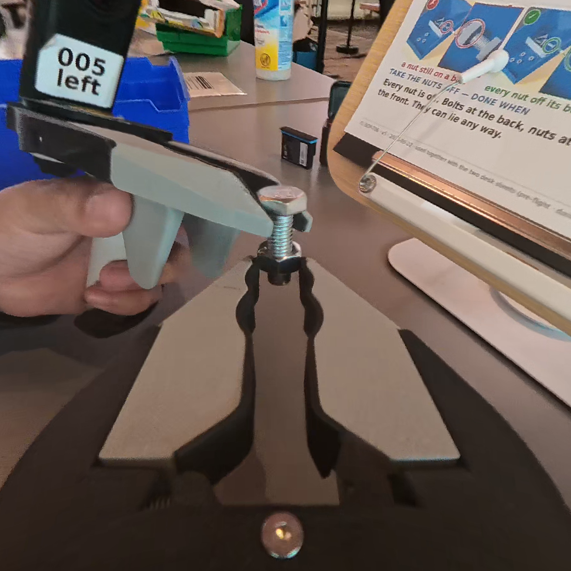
Taking depth into account, what's the distance between the spot at (468, 201) and the spot at (281, 459)? -> 17 centimetres.
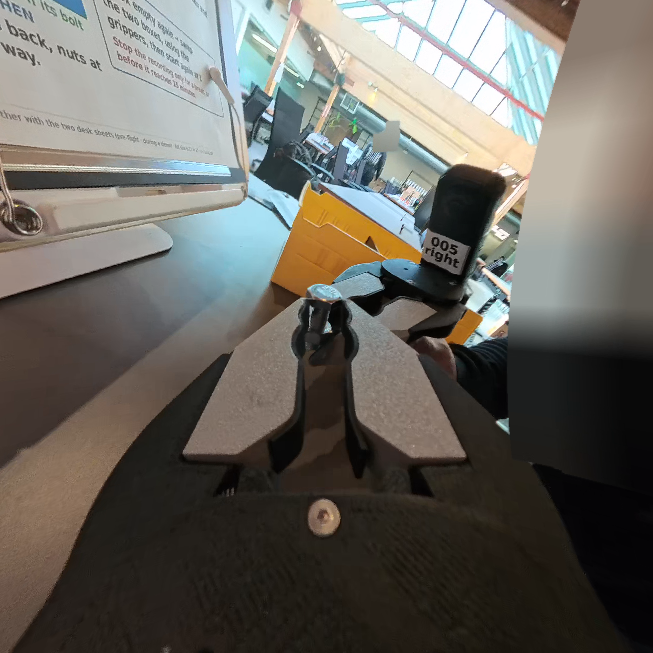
Taking depth into account, what's the distance between the spot at (369, 412) and the spot at (118, 163)? -> 18 centimetres.
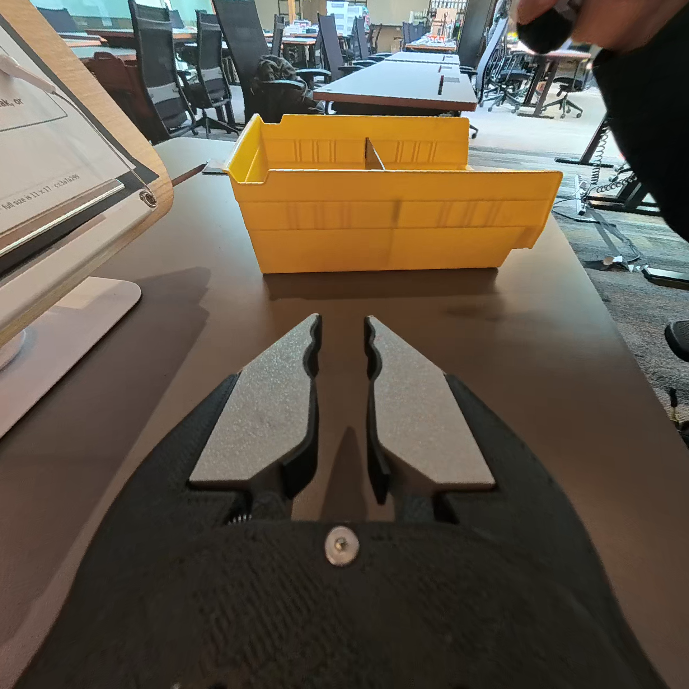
Taking depth into account, what's the distance between the spot at (664, 30) and the spot at (681, 521)? -> 31 centimetres.
